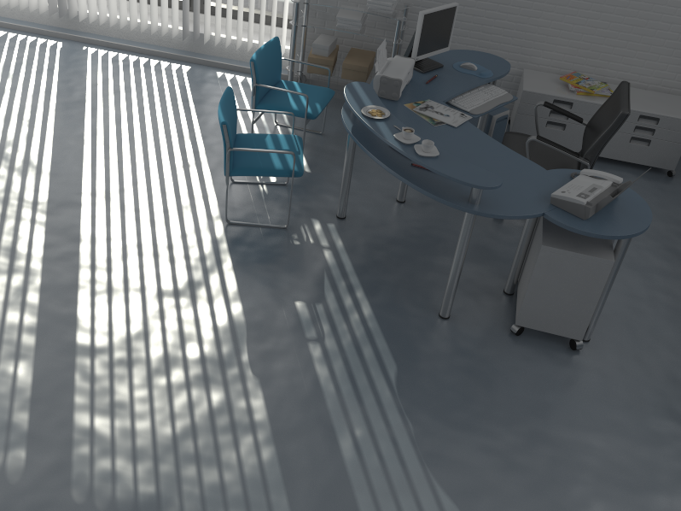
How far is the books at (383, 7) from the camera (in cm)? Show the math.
Endpoints: (367, 6), (396, 7)
Actual size ≈ 22.1 cm
Apparent size = √((396 - 367)² + (7 - 6)²) = 29 px
Focal length ≈ 760 px
Depth = focal length × actual size / apparent size = 760 × 22.1 / 29 = 579.2 cm
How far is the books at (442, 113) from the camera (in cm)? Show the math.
Endpoints: (420, 103), (466, 121)
Actual size ≈ 29.8 cm
Apparent size = √((466 - 420)² + (121 - 103)²) = 49 px
Depth = focal length × actual size / apparent size = 760 × 29.8 / 49 = 462.2 cm
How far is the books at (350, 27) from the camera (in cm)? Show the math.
Endpoints: (336, 26), (364, 28)
Actual size ≈ 22.3 cm
Apparent size = √((364 - 336)² + (28 - 26)²) = 28 px
Depth = focal length × actual size / apparent size = 760 × 22.3 / 28 = 605.3 cm
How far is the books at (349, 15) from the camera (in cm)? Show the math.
Endpoints: (336, 15), (365, 15)
Actual size ≈ 22.4 cm
Apparent size = 365 - 336 = 29 px
Depth = focal length × actual size / apparent size = 760 × 22.4 / 29 = 587.0 cm
